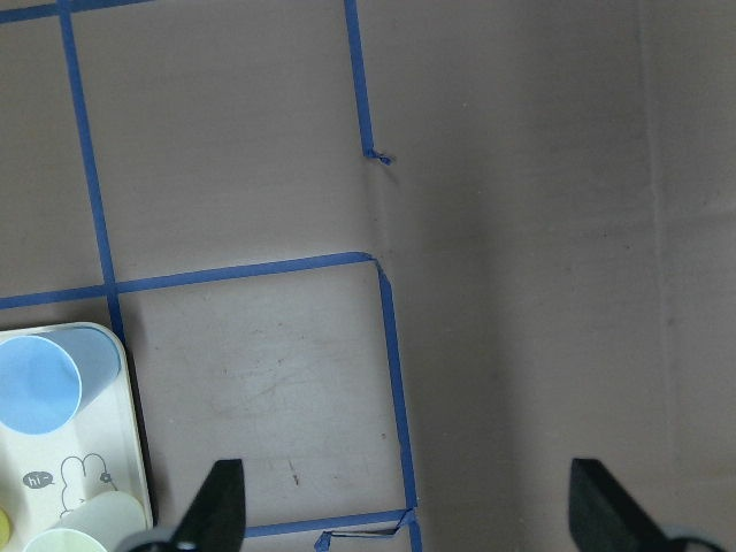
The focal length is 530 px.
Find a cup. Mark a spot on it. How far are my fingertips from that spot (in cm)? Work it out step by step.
Where the fingertips would meet: pixel (412, 469), depth ≈ 16.0 cm
Cup: pixel (54, 373), depth ≈ 46.4 cm
Ahead = object depth - fingertip depth = 46.4 - 16.0 = 30.4 cm
Right of the fingertips ≈ -28.8 cm
Down from the fingertips ≈ 2.5 cm
Total distance = √(ahead² + right² + down²) = √(30.4² + (-28.8)² + 2.5²) = 42.0 cm
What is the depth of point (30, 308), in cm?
47.5
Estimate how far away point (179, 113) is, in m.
0.45
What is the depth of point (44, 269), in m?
0.47
